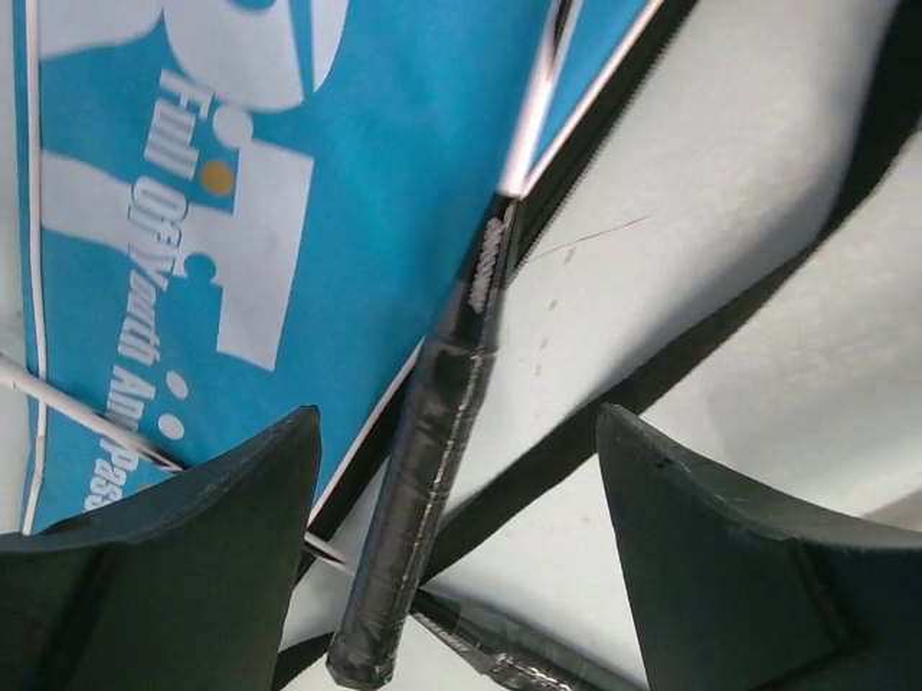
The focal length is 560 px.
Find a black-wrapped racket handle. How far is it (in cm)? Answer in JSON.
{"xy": [458, 349], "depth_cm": 17.9}
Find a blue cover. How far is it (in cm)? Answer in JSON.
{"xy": [270, 173], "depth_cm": 19.0}
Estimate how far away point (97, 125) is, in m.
0.19
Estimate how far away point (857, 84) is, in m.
0.17
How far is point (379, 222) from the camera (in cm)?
19.3
